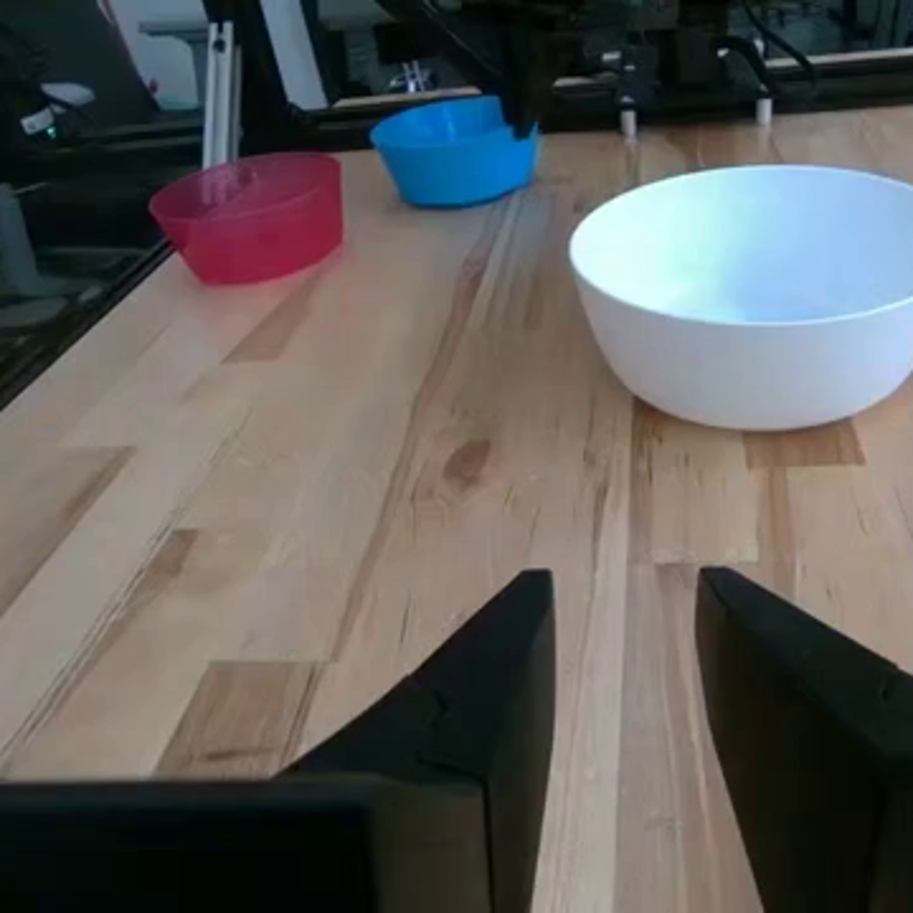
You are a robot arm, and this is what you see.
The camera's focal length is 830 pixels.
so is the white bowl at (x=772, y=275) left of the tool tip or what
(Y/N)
N
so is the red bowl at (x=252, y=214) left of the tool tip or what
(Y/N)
Y
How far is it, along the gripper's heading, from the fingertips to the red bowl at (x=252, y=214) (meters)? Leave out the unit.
0.403
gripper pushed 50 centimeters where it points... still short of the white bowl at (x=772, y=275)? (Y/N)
N
